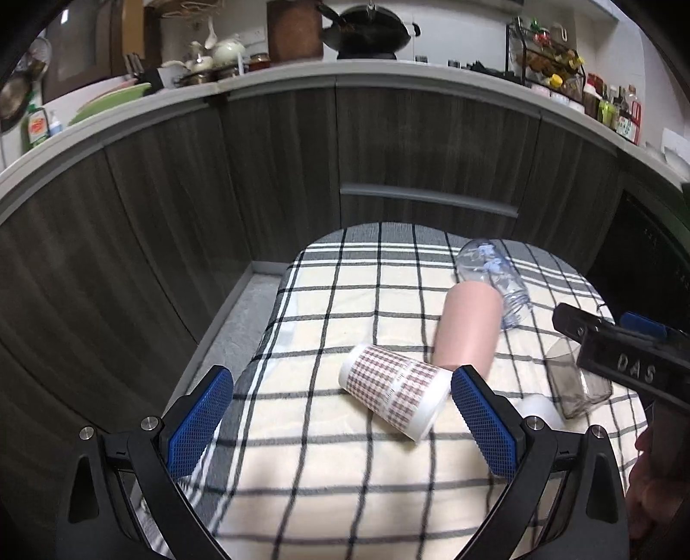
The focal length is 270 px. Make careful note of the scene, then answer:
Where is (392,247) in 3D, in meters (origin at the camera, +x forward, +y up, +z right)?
(0.439, 0.076, 0.085)

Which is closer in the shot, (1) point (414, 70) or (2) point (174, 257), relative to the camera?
(1) point (414, 70)

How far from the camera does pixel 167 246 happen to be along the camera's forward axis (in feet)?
1.907

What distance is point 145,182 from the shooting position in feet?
1.493

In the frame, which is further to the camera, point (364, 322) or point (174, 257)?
point (174, 257)

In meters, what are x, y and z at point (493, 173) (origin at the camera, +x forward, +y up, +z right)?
(0.636, 0.354, 0.447)

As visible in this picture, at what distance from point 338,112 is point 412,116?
20.4 cm

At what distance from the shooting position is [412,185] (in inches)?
28.83

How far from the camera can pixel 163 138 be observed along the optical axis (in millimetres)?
467

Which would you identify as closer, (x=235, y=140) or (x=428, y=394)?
(x=428, y=394)

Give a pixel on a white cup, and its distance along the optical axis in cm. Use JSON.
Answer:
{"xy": [537, 407], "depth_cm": 16.9}

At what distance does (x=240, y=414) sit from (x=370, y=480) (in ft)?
0.472

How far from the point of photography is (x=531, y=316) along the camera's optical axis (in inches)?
12.55

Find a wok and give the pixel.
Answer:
(366, 37)

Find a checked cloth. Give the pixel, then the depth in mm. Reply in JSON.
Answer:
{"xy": [346, 452], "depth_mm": 211}

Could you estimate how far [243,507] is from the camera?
0.163 m

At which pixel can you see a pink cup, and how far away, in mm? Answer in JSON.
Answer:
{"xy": [468, 330], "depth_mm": 236}

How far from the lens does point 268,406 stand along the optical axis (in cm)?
24.5

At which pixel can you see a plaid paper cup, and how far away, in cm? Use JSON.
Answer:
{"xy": [392, 390], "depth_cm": 19.9}

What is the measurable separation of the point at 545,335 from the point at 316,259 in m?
0.371

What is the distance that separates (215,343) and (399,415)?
33.70 inches

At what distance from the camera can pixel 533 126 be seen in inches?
19.27

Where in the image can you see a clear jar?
(496, 280)
